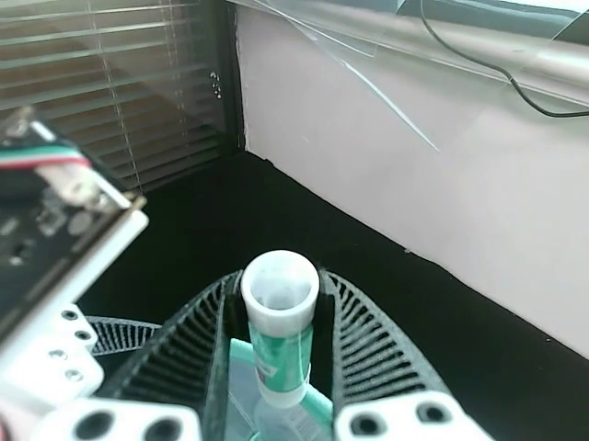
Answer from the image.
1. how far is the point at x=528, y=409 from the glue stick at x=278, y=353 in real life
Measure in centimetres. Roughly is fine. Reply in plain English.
approx 36 cm
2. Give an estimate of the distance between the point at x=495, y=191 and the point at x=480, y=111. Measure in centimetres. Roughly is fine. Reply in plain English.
Best guess: 8 cm.
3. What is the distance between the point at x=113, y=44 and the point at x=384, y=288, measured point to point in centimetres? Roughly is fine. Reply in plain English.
That's roughly 47 cm.
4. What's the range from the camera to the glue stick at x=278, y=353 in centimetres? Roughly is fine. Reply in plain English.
It's 13 cm away.
